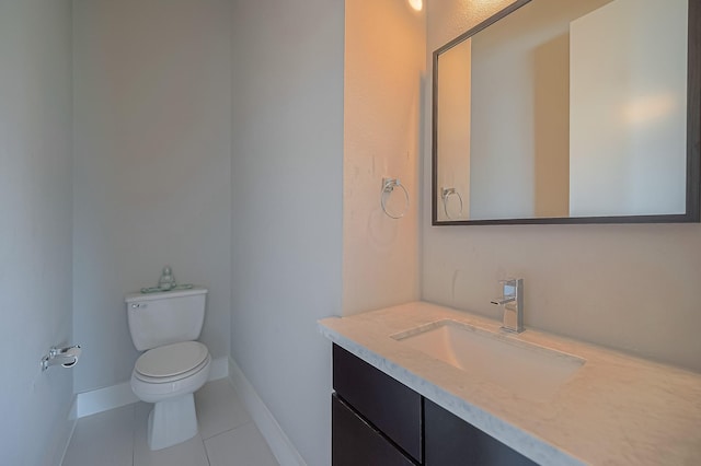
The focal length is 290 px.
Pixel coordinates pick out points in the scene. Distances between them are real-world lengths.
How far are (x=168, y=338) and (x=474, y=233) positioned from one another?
202 centimetres

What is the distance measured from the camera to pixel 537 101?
980 mm

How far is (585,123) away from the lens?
0.85m

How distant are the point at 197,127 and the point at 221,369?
1906 millimetres

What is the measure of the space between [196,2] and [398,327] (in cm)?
271

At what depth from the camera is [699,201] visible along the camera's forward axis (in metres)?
0.67

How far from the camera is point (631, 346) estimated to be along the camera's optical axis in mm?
770

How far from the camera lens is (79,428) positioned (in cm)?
174

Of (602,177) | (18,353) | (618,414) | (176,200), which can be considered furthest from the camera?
(176,200)

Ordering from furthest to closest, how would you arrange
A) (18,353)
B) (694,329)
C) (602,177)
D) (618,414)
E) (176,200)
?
(176,200) → (18,353) → (602,177) → (694,329) → (618,414)

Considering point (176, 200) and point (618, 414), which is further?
point (176, 200)

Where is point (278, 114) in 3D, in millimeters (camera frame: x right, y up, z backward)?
(-381, 630, -1534)

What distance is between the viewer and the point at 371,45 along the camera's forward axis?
1.14 metres

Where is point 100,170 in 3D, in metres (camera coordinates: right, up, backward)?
(-1.65, 0.41, -1.90)

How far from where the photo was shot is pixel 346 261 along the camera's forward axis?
3.58 feet

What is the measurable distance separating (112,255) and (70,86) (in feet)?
3.48

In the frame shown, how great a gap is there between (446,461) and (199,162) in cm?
235

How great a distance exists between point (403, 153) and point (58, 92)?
1833mm

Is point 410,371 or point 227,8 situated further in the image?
point 227,8

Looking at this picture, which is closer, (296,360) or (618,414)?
(618,414)

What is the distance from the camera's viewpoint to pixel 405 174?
1.28 meters

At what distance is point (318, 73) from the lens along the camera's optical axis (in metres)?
1.20

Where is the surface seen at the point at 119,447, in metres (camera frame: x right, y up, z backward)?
(-1.27, -1.18, -1.59)
